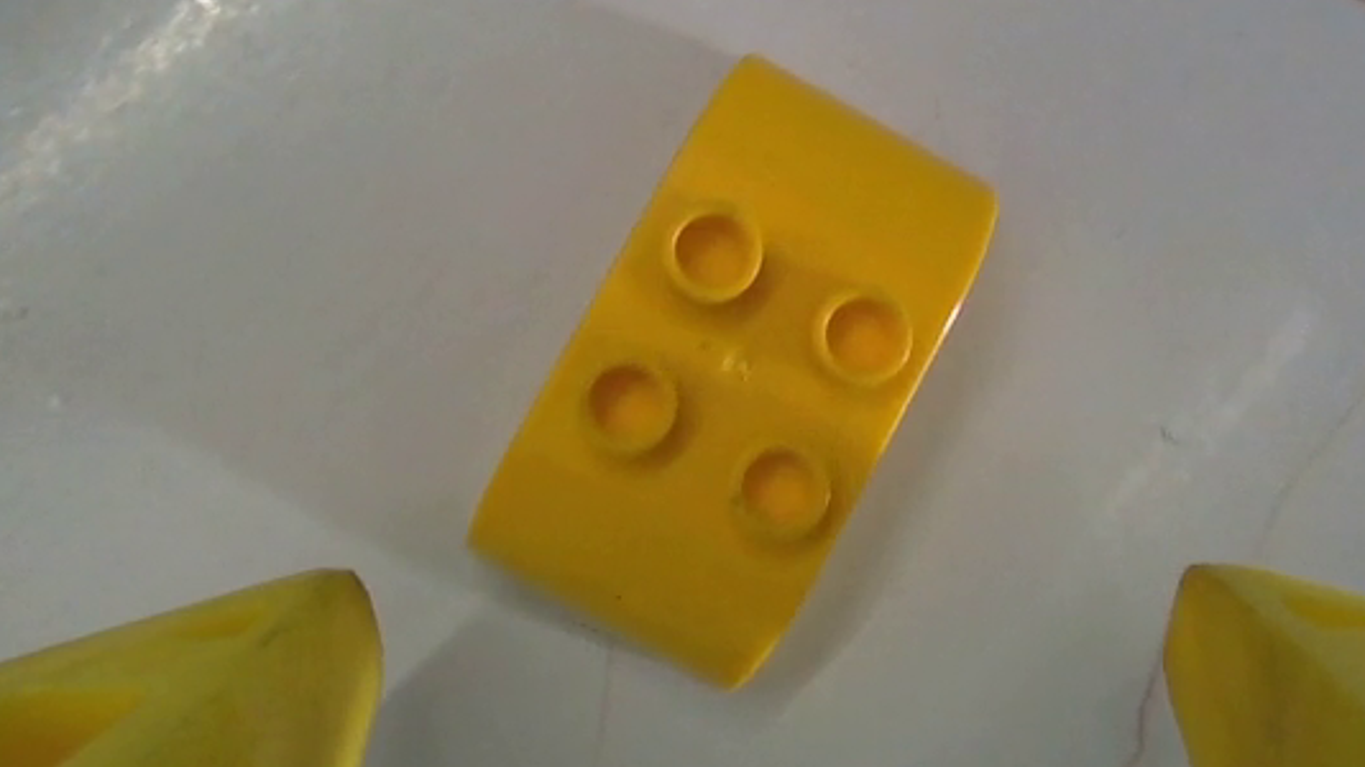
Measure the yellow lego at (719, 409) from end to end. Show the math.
Actual size ≈ 5.7 cm
Edge pixels: (602, 619), (879, 126)
Size in the image = √((879 - 602)² + (619 - 126)²) = 565 px
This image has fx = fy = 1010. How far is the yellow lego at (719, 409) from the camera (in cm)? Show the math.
Distance = focal length × actual size / size in the image = 1010 × 5.7 / 565 = 10.2 cm
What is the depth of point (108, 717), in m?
0.072
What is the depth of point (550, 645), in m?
0.111
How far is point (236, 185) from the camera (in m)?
0.113
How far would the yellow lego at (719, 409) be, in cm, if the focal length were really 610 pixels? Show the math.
Distance = focal length × actual size / size in the image = 610 × 5.7 / 565 = 6.2 cm
